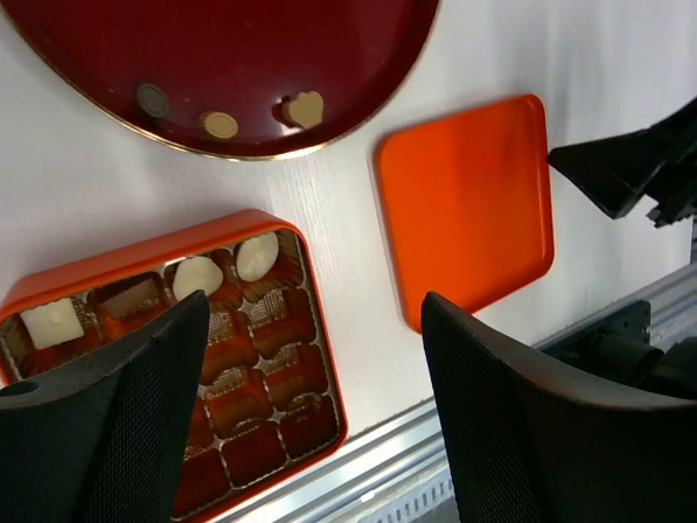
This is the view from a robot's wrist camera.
Of the orange lid near 465,178 and the round dark-red plate near 228,44, which is nearer to your fingertips?
(A) the round dark-red plate
(B) the orange lid
A
